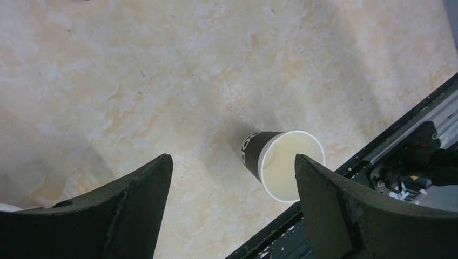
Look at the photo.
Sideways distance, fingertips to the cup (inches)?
It's 3.0 in right.

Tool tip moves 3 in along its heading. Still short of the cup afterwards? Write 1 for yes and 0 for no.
1

